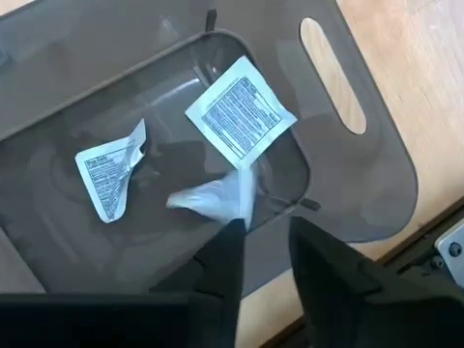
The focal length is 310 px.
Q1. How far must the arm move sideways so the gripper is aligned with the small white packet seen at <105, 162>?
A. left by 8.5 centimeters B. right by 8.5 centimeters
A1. A

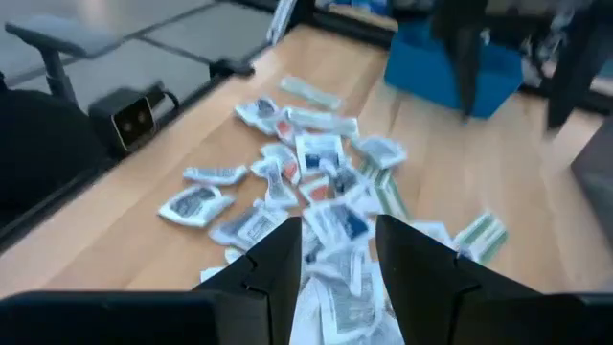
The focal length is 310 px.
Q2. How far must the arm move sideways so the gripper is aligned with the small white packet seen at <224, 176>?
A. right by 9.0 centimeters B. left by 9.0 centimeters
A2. B

